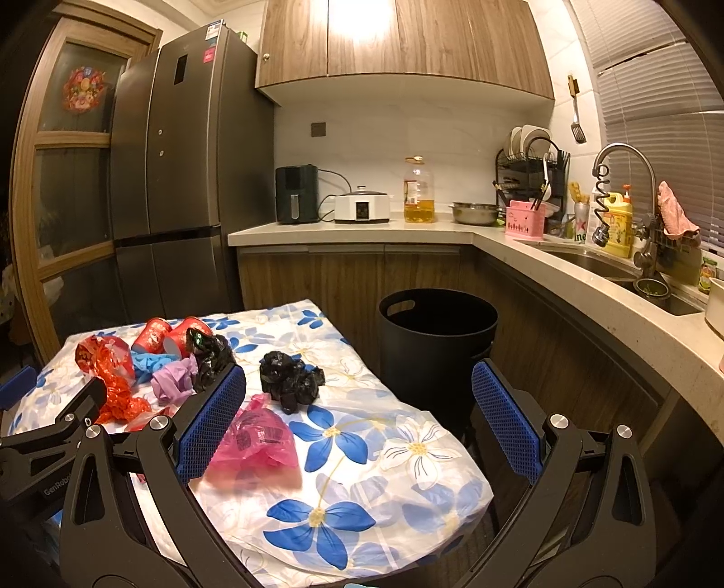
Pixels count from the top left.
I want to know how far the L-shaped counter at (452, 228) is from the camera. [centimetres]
103.7 centimetres
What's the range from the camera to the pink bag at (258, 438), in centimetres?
21.8 centimetres
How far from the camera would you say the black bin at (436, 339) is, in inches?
14.9 inches
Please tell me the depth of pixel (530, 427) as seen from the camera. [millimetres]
66 millimetres
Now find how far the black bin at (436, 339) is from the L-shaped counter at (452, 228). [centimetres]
77.3 centimetres
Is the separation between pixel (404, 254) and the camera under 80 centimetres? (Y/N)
N
